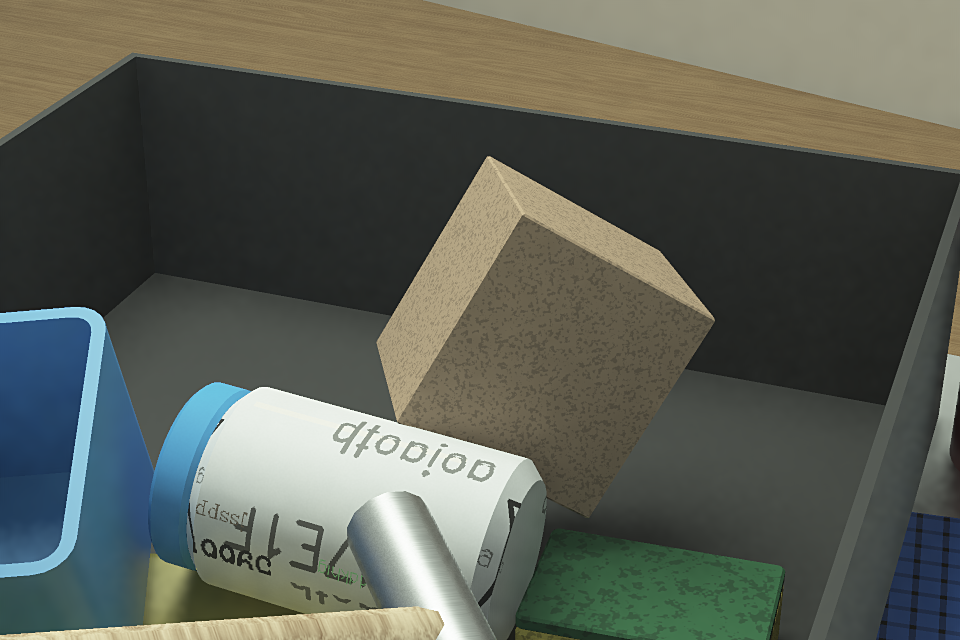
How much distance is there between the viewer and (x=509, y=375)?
2.120ft

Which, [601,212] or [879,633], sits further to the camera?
[601,212]

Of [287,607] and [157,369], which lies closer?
[287,607]

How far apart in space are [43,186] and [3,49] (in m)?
2.772

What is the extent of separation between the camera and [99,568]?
596 millimetres

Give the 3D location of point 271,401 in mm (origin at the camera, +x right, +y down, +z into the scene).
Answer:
(-73, 29, 644)

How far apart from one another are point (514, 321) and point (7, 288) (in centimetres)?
28.1

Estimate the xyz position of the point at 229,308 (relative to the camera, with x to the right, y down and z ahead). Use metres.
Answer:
(-0.124, -0.006, 0.907)

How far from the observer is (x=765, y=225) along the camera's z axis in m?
0.809

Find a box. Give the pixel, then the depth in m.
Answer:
[540,335], 0.643 m

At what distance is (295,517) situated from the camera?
61.7cm

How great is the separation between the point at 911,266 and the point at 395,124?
0.243 metres

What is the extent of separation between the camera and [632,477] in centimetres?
77.6

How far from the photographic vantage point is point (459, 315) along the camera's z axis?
63.9 centimetres

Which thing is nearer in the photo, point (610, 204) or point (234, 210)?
point (610, 204)

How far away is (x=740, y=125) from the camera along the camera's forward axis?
316.0 centimetres

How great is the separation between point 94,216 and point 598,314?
32.5cm

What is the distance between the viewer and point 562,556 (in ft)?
2.208
